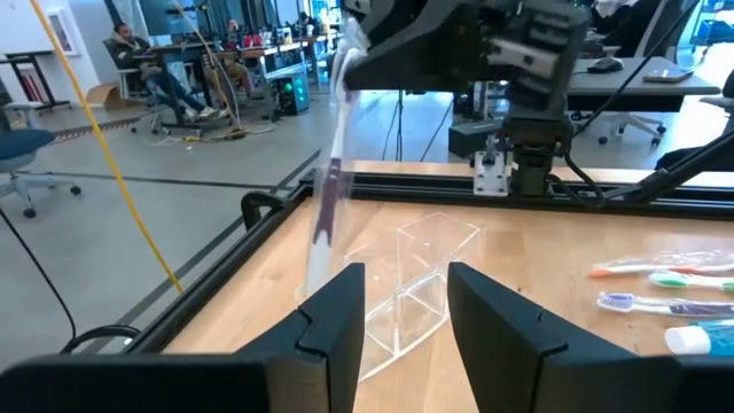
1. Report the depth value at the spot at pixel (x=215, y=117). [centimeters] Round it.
440 cm.
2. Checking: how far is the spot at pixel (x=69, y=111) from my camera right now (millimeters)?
5174 mm.
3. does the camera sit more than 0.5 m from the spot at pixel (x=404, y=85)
No.
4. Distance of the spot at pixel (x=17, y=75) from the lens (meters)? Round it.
4.90 m.
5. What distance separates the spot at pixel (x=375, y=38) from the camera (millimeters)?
225 mm.
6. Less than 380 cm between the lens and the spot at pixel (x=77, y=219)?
Yes.
